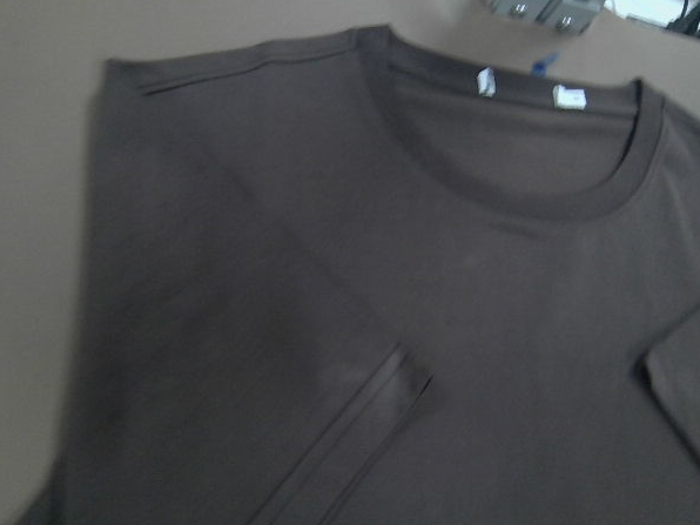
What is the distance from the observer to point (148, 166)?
0.836 feet

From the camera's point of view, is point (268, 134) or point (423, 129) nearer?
point (268, 134)

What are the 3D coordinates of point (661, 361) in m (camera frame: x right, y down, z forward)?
(0.168, 0.053, 0.296)

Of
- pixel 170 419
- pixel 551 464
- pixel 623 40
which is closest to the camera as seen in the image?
pixel 170 419

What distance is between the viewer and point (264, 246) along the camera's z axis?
25.7 centimetres

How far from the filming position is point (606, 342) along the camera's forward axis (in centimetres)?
29.1

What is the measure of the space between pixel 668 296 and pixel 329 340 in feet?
0.655

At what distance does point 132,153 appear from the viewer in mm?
255

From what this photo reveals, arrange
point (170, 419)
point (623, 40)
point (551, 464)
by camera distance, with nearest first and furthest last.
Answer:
point (170, 419) < point (551, 464) < point (623, 40)

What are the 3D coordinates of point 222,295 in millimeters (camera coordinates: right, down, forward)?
(-57, 15, 245)

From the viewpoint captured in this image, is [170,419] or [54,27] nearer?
[170,419]

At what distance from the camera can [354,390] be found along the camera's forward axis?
24.6 centimetres

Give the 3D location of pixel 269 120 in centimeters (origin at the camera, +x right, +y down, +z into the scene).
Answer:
(-4.1, -7.2, 27.9)

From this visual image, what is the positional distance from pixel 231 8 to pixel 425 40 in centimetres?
11.2

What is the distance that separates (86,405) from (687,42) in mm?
436

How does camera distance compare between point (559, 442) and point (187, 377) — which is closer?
point (187, 377)

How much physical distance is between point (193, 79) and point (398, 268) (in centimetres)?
14.1

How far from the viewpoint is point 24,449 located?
0.678 ft

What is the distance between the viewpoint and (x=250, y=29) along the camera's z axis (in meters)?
0.294

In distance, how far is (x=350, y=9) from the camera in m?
0.316

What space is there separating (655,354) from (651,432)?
0.043 metres

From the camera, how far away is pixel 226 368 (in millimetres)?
235

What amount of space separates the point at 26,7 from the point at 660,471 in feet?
1.272
